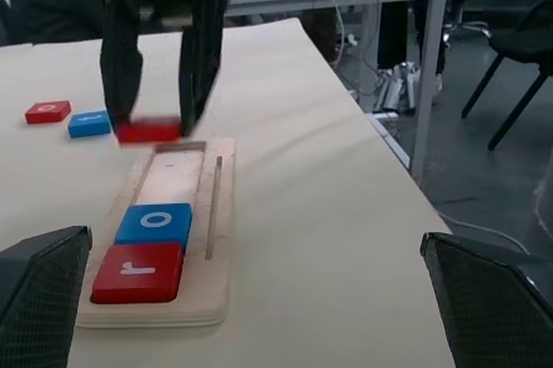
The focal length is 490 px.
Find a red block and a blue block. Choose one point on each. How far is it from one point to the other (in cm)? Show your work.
Red block: pixel (49, 112), depth ~ 40.4 cm
Blue block: pixel (88, 124), depth ~ 35.9 cm
Offset in the image plane ~ 4.8 cm
Depth offset = 40.4 - 35.9 = 4.5 cm
Distance = sqrt(offset in the image plane**2 + depth offset**2) = sqrt(4.8**2 + 4.5**2) = 6.6 cm
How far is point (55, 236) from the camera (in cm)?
9.0
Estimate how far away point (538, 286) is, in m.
0.07
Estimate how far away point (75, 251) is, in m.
0.09
